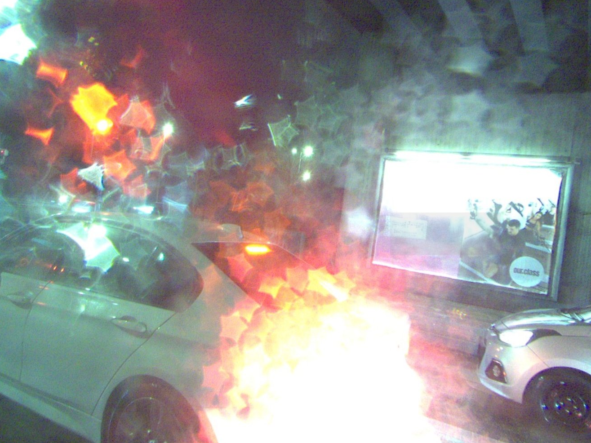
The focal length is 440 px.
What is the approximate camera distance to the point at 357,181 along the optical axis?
11.5m

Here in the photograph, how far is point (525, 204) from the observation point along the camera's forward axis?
9932 millimetres

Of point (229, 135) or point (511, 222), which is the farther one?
point (229, 135)

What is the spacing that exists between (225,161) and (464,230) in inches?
794

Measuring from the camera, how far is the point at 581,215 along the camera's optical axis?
9638 millimetres

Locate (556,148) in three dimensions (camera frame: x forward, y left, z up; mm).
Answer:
(9862, -5370, 1466)

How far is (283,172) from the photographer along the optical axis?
37770 millimetres

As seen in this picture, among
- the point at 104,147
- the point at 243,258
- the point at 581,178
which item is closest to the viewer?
the point at 243,258

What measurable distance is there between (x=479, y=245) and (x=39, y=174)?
40.2m

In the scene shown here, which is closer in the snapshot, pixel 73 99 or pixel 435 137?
pixel 435 137

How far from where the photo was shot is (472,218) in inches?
406

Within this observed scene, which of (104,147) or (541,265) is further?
(104,147)

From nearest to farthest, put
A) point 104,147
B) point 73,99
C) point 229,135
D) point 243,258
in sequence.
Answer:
point 243,258, point 104,147, point 229,135, point 73,99

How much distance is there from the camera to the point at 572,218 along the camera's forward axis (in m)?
9.65

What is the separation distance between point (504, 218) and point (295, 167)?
2883cm

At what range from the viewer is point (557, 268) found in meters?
9.66

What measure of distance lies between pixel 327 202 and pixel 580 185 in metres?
8.09

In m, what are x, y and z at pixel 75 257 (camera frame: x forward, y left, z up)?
(3.65, 1.90, -0.30)

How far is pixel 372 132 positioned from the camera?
11.4 m

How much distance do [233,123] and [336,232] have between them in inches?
648

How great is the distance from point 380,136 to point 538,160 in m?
3.37

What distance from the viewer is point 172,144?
72863 mm

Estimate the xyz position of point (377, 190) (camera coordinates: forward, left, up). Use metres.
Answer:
(11.24, -1.98, 0.74)
